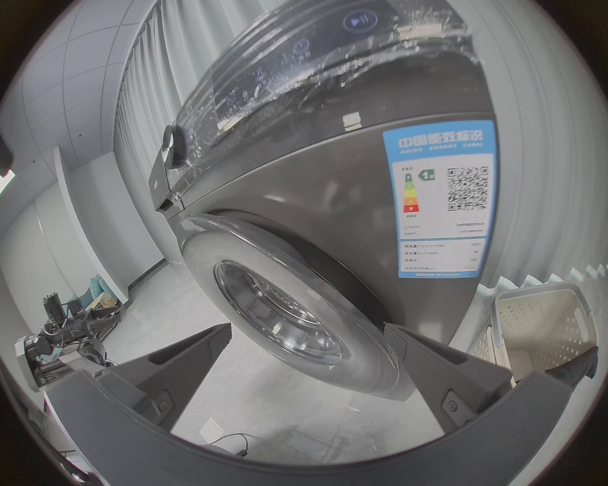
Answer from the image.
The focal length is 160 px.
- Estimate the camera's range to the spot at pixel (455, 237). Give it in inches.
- about 3.5 in
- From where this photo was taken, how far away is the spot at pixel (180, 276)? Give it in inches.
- about 76.7 in
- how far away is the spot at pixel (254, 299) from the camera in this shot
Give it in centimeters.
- about 44.6 cm
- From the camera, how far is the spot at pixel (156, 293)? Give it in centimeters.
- about 173.1 cm
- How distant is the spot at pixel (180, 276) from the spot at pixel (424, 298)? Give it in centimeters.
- about 261.6 cm
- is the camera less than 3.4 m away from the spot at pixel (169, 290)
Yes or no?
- yes
